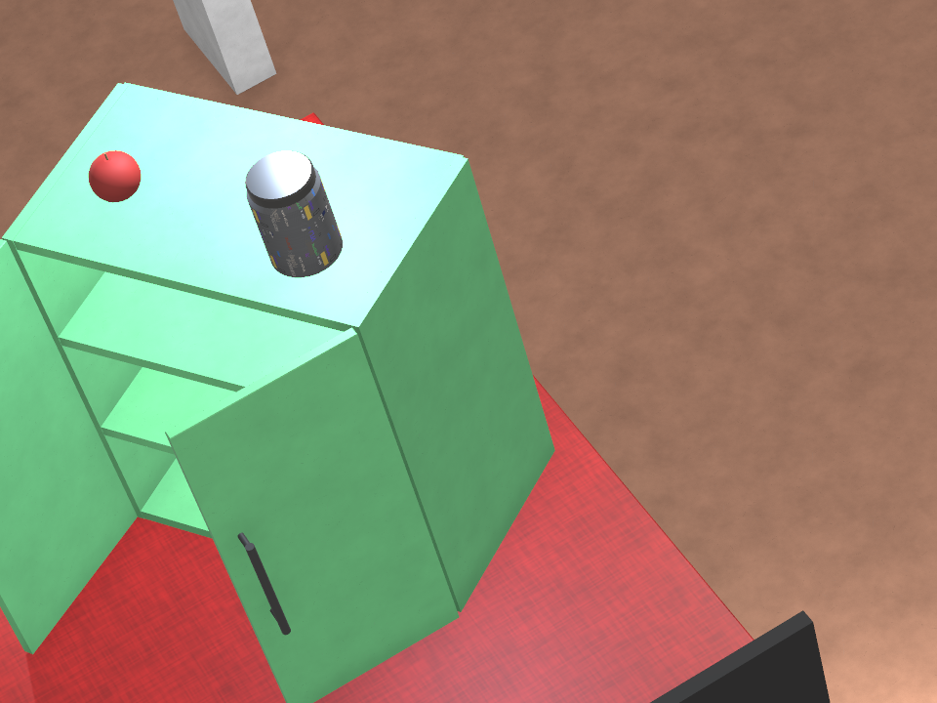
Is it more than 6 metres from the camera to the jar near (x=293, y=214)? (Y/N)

N

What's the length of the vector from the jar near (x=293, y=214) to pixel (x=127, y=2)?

2.40 metres

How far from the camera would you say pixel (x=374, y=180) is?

3.40 metres

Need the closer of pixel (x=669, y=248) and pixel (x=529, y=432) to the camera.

Pixel (x=529, y=432)

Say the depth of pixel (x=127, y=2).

5.53 metres

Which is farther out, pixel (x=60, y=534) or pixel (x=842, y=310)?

Pixel (x=842, y=310)

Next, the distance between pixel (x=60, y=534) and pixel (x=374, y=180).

0.67 metres

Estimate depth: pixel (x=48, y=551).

3.70 metres

